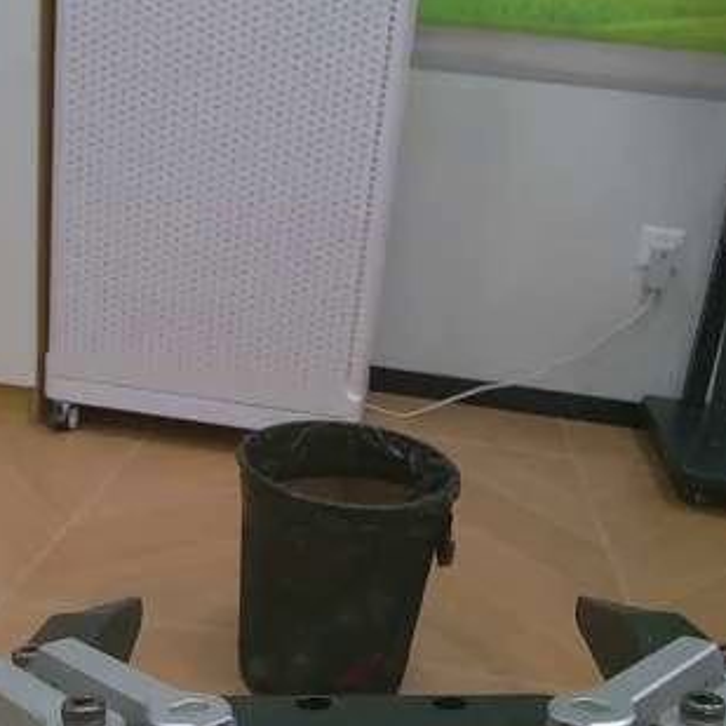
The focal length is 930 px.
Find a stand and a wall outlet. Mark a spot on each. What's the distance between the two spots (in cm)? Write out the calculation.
Stand: pixel (720, 449), depth ≈ 167.4 cm
Wall outlet: pixel (656, 261), depth ≈ 187.7 cm
Offset across the image ≈ 37.5 cm
Depth offset = 187.7 − 167.4 = 20.3 cm
Straight-line distance = √(offset across the image² + depth offset²) = √(37.5² + 20.3²) = 42.6 cm
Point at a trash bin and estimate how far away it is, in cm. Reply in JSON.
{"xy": [348, 572], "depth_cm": 89.4}
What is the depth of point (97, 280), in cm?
156.3
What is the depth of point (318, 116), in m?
1.429
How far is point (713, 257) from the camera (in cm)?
188.4
